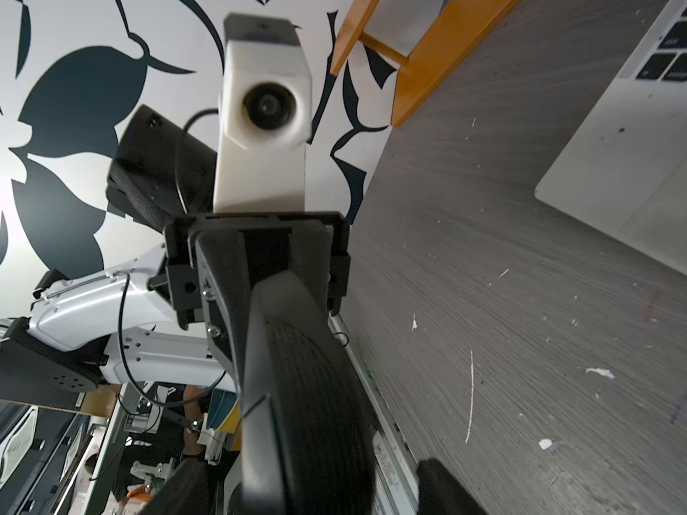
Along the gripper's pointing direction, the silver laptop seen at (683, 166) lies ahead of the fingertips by 15 cm.
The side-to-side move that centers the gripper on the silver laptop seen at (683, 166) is 22 cm right.
